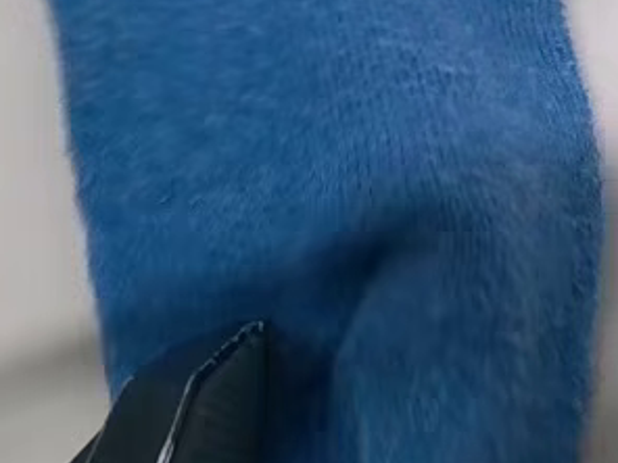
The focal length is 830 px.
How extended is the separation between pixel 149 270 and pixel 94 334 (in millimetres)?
10

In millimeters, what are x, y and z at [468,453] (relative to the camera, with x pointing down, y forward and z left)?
(24, 85, -17)

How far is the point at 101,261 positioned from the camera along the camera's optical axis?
0.338 feet

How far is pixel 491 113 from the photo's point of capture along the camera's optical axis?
102mm

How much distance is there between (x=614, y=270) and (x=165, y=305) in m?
0.055

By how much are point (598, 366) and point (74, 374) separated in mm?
62

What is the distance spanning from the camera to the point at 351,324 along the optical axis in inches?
3.67

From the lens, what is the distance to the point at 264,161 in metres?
0.102

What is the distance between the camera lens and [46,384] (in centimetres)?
10.0

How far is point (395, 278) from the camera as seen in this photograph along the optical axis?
3.65 inches

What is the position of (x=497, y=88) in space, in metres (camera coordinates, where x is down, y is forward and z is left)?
(-0.018, 0.104, -0.024)

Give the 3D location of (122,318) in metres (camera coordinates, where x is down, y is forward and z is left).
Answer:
(0.011, 0.101, 0.022)

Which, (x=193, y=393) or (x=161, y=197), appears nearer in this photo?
(x=193, y=393)

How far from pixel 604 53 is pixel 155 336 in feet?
0.233

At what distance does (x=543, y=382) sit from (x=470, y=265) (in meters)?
0.016

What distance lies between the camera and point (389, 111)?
10.0cm

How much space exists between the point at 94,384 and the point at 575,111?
0.070 m

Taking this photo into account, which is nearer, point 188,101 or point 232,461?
point 232,461

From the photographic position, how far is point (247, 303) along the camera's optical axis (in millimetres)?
98

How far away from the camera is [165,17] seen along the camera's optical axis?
0.112 m
